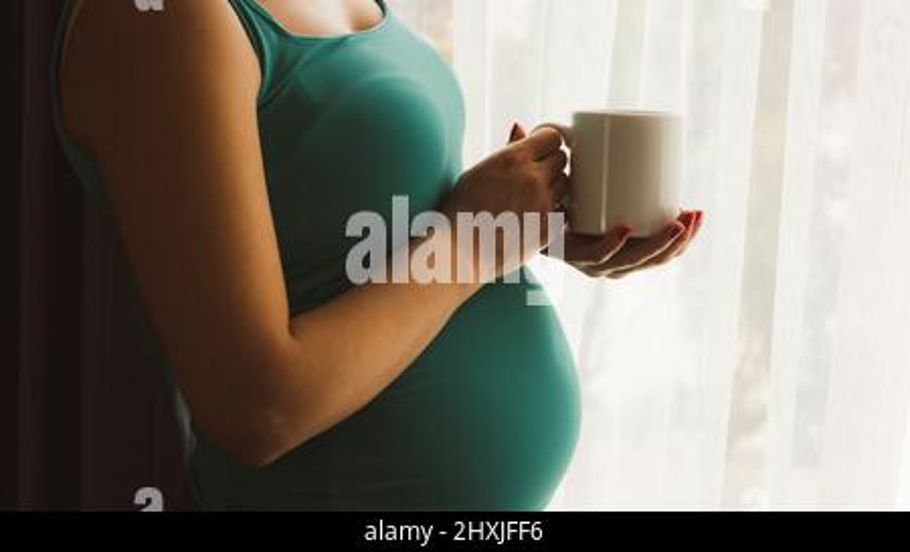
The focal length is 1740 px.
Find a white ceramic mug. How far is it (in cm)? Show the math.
Pixel: (623, 170)
Edge pixels: (609, 231), (631, 112)
Size in the image = √((631 - 609)² + (231 - 112)²) = 121 px
True size ≈ 9.3 cm
Depth = focal length × true size / size in the image = 1740 × 9.3 / 121 = 133.7 cm
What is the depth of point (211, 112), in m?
1.147
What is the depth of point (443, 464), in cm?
134.1
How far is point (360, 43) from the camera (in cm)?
129.3
